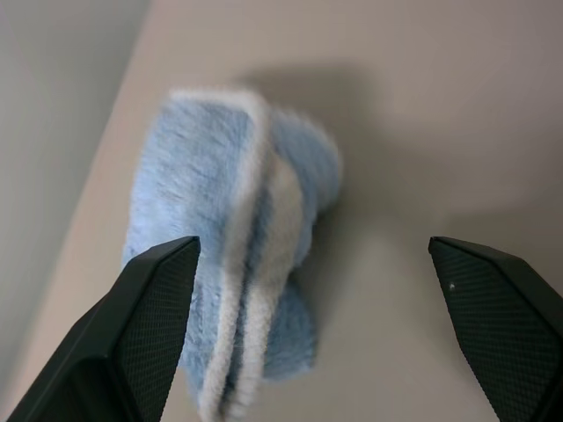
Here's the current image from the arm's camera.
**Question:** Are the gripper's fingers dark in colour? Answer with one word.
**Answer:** Yes

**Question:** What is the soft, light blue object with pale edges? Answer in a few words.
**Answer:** A folded towel or cloth

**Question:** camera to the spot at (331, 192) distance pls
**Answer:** approximately 12.8 cm

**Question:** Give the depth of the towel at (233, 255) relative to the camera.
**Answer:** approximately 9.7 cm

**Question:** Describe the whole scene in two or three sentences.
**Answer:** A folded light blue towel or cloth with off-white edges lies on a plain beige-grey surface. Two black gripper fingers come in from the lower left and lower right, with the left one overlapping the cloth in view. Soft shadows fall on the surface, and a grey-green area is visible at the left.

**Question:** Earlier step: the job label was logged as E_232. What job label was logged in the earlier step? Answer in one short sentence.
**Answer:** The job label was E_232.

